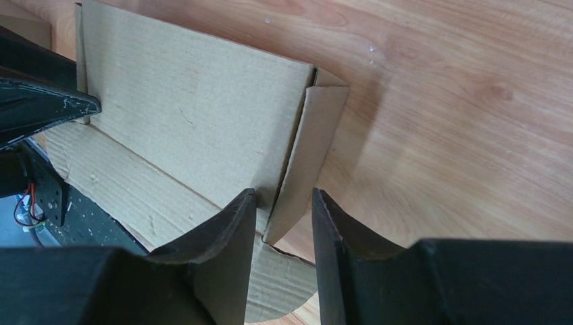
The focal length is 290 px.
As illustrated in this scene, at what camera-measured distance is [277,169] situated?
138 mm

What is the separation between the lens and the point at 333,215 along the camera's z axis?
101 millimetres

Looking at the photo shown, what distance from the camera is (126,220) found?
200 millimetres

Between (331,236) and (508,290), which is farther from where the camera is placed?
(331,236)

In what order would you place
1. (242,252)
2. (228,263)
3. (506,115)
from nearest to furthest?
(228,263) → (242,252) → (506,115)

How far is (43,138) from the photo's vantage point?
0.374 m

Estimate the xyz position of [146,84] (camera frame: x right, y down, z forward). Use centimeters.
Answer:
(-8.3, -4.6, 17.5)

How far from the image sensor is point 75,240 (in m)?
0.374

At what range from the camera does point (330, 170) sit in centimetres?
18.0

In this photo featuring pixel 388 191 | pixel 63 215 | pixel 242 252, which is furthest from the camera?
pixel 63 215

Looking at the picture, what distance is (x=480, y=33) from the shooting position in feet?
0.422

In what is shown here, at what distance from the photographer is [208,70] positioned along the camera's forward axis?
0.487 ft

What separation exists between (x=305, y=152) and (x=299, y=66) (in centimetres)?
4.1

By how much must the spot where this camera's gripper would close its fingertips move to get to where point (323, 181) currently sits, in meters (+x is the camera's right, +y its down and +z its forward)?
(0.031, -0.005, 0.034)

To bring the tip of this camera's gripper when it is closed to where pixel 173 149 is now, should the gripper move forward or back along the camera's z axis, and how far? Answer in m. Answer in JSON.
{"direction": "forward", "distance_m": 0.022}

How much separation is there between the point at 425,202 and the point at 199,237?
12.4 cm

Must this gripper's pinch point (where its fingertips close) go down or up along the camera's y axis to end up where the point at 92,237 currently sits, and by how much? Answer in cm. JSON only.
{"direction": "down", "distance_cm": 7.7}

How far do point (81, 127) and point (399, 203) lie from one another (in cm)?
22.8

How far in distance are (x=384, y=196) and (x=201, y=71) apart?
0.122 m

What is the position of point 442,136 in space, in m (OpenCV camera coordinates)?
(0.080, -0.012, 0.145)

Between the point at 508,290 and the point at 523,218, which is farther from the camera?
the point at 523,218

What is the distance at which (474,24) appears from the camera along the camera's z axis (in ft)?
0.424

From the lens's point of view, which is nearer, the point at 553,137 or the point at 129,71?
the point at 553,137

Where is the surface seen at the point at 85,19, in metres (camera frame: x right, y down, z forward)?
(-0.133, -0.095, 0.192)

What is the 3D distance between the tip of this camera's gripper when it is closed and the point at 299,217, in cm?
4.3

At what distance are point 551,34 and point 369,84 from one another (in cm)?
7.5

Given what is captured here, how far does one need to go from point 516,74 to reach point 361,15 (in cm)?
7.7
